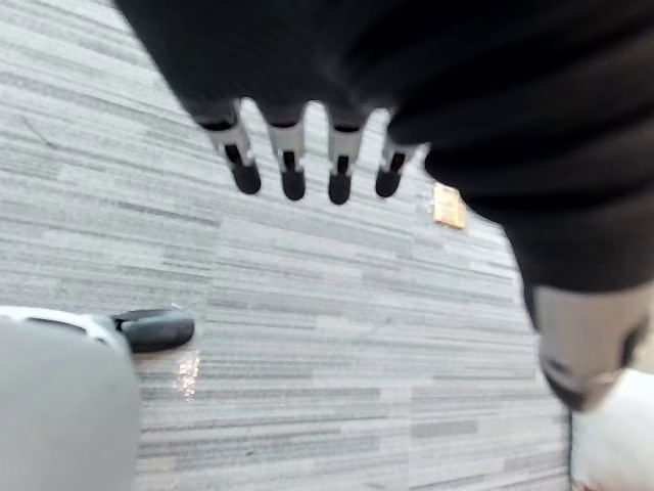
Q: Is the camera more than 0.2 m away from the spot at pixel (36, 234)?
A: yes
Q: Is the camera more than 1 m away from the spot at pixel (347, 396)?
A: no
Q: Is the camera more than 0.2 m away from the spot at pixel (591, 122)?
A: no
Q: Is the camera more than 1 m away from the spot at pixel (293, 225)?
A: no
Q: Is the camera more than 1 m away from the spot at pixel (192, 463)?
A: no
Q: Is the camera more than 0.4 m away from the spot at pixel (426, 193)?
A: yes
